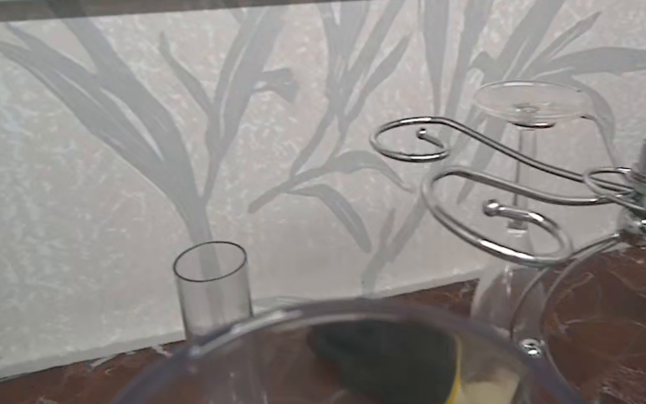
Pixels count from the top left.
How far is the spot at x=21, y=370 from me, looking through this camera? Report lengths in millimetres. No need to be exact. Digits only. 660
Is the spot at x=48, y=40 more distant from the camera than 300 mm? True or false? true
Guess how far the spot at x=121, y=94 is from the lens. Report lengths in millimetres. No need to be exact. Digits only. 598
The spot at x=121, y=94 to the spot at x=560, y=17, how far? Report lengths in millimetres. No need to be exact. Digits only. 525
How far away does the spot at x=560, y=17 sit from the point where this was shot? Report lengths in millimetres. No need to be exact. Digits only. 684
